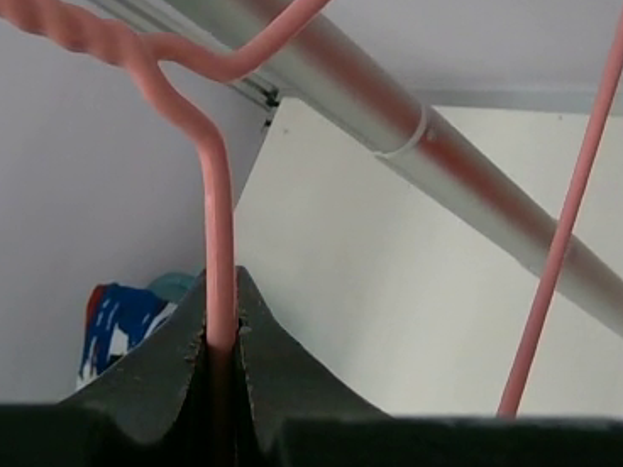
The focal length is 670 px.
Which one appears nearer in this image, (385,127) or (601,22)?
(385,127)

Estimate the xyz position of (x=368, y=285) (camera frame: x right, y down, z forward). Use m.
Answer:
(0.055, 0.050, 0.675)

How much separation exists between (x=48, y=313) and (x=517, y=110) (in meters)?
0.592

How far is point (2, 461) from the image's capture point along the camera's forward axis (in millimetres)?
31

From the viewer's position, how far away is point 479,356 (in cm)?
56.9

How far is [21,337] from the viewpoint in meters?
0.796

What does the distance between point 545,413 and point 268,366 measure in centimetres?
47.4

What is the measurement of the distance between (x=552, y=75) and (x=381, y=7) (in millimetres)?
156

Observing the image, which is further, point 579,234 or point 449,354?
point 449,354

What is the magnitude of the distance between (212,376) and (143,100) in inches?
31.50

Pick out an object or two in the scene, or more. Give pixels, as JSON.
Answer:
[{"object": "bare pink hanger", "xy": [214, 198]}]

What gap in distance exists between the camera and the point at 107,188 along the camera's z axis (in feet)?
2.723

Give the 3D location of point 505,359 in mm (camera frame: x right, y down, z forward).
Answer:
(152, 99, 552)

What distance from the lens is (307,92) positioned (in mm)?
165

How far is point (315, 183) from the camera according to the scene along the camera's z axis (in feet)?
2.566

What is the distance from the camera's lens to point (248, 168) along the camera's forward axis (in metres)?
0.956

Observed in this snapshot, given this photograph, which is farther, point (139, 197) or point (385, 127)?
point (139, 197)

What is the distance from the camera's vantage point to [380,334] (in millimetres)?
645
